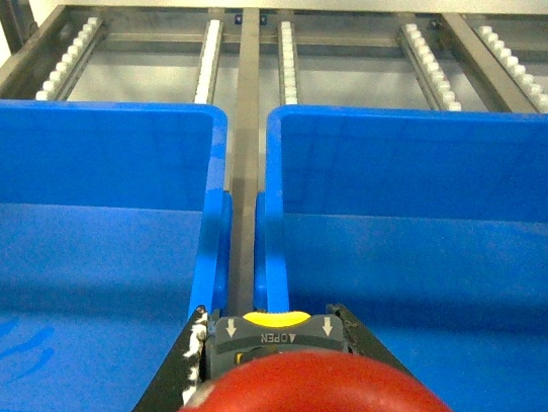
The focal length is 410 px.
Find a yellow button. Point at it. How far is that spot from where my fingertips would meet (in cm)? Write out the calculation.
Where the fingertips would meet: pixel (269, 320), depth ≈ 10.0 cm
Yellow button: pixel (275, 320), depth ≈ 9.3 cm
Ahead = object depth - fingertip depth = 9.3 - 10.0 = -0.7 cm
Right of the fingertips ≈ 0.1 cm
Down from the fingertips ≈ -0.2 cm
Straight-line distance = √(ahead² + right² + down²) = √((-0.7)² + 0.1² + (-0.2)²) = 0.7 cm
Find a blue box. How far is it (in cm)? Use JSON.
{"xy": [66, 226], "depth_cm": 52.6}
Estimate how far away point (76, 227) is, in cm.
52.5
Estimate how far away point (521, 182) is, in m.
0.478
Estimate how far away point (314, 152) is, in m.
0.455
